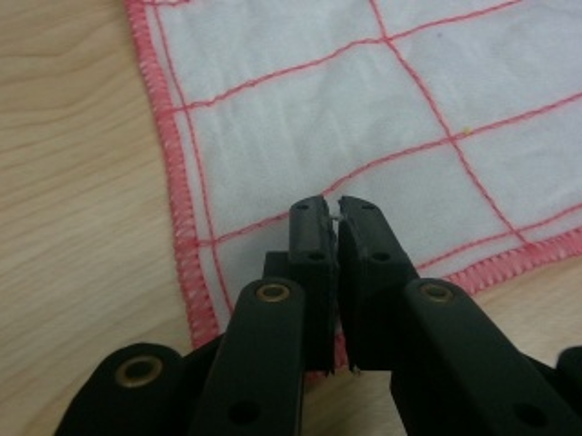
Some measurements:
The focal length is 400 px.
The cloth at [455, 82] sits 138 mm from the camera.
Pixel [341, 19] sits 151 mm from the camera.
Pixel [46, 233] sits 116 mm from the camera.
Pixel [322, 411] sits 97 mm from the camera.
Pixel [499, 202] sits 119 mm from the camera.
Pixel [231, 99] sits 136 mm from the camera.
